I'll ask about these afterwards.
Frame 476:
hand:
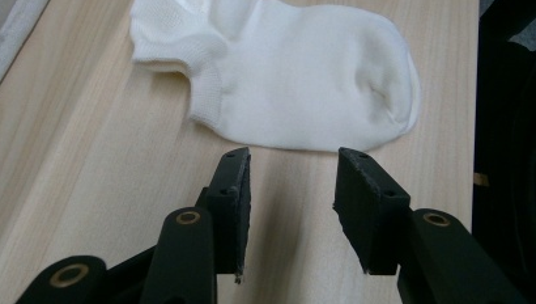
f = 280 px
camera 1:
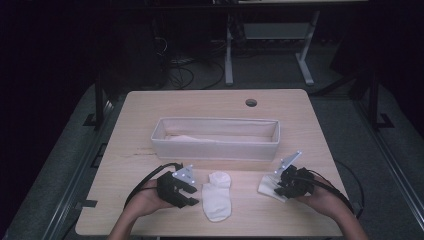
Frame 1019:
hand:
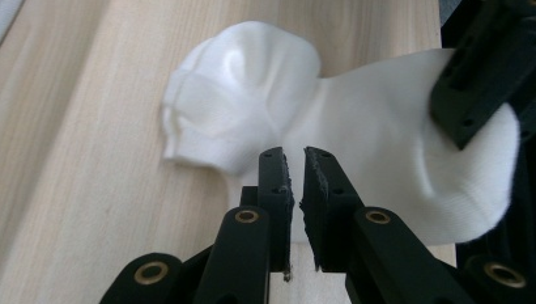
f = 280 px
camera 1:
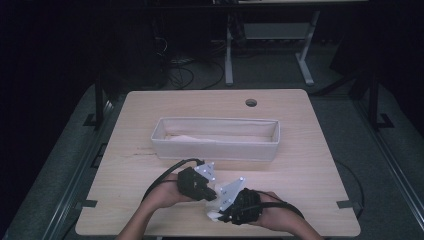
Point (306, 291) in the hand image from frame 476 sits 0.126 metres from the camera.
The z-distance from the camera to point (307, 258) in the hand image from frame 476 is 0.130 metres.
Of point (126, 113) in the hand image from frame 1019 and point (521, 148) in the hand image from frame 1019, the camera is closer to point (126, 113) in the hand image from frame 1019.
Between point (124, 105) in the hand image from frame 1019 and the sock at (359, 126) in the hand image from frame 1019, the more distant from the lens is point (124, 105) in the hand image from frame 1019.
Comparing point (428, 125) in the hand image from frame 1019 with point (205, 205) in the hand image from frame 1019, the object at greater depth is point (205, 205) in the hand image from frame 1019.
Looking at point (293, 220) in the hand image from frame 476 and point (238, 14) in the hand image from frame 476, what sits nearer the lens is point (293, 220) in the hand image from frame 476.
